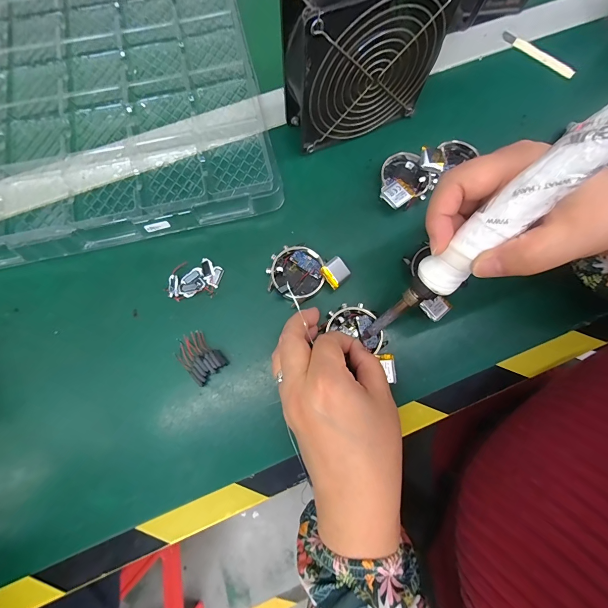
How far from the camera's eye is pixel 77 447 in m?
0.242

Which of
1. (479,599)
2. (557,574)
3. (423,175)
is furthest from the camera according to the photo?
(423,175)

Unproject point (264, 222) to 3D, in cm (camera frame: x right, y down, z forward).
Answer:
(-3.5, -7.3, 28.0)

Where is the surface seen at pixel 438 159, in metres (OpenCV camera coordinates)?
(0.122, -0.131, 0.284)

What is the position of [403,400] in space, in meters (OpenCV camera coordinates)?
(0.081, 0.078, 0.253)

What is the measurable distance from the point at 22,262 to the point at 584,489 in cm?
43.5

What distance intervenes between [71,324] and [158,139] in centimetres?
19.0

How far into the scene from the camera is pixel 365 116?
28.3 centimetres

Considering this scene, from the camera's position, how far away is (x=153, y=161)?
0.295m

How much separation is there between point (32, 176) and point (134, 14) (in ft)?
0.730

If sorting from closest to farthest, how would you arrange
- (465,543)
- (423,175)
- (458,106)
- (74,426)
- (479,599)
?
1. (479,599)
2. (465,543)
3. (74,426)
4. (423,175)
5. (458,106)

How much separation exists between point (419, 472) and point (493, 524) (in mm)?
115

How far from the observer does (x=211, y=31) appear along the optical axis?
33.7 centimetres

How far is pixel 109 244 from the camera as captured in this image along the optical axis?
0.273 meters

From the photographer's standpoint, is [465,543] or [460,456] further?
[460,456]

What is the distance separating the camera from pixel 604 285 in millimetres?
236

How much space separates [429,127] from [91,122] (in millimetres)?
341

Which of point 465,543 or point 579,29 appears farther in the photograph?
point 579,29

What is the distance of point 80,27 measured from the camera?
13.39 inches

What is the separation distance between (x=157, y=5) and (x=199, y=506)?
1.652 ft

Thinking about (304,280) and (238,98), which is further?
(238,98)

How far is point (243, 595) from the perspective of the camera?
86.3 centimetres

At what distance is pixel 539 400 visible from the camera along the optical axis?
0.782 ft
